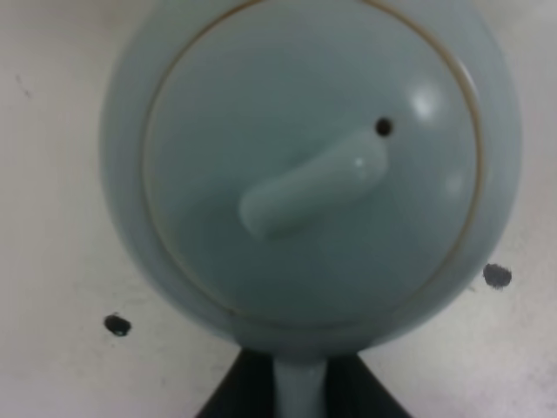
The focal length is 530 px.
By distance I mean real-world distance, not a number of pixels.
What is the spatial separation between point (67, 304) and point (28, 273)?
0.021m

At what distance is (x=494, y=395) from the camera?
21.5 centimetres

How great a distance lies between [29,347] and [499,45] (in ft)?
0.741

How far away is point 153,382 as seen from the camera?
0.233 metres

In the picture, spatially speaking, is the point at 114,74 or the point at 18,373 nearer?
the point at 114,74

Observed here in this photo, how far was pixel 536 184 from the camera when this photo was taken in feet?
0.629

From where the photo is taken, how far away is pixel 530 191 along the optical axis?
19.3 cm

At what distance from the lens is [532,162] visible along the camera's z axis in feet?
0.623

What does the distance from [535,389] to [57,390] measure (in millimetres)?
205

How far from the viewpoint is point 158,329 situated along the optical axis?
8.92 inches

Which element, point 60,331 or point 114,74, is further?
point 60,331

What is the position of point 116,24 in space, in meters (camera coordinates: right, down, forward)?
(-0.061, -0.069, 0.196)

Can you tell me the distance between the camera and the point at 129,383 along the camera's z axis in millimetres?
235

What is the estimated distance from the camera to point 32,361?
0.239 m

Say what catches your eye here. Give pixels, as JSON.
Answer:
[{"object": "lid", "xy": [419, 199]}, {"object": "blue porcelain teapot", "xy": [309, 175]}]

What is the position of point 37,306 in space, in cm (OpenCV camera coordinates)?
(-10.7, 4.1, 23.1)
